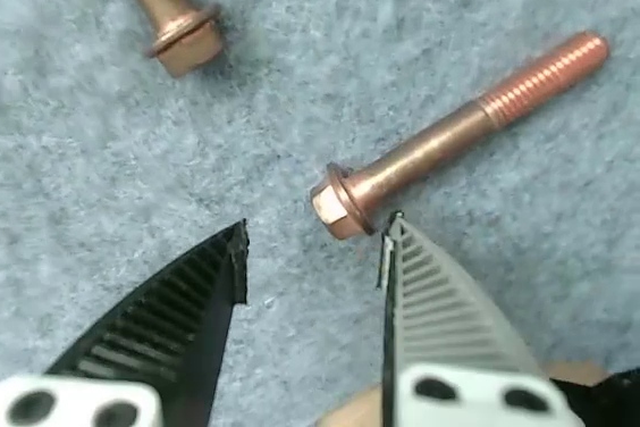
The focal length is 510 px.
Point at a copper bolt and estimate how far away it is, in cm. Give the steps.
Pixel: (447, 137)
Edge pixels: (321, 219), (577, 34)
Size in pixels = sqrt((577 - 321)^2 + (219 - 34)^2) = 316 px
Physical size ≈ 7.2 cm
Distance = focal length * physical size / size in pixels = 510 * 7.2 / 316 = 11.6 cm
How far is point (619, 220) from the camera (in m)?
0.14
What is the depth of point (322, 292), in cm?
15.0
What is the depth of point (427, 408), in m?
0.07
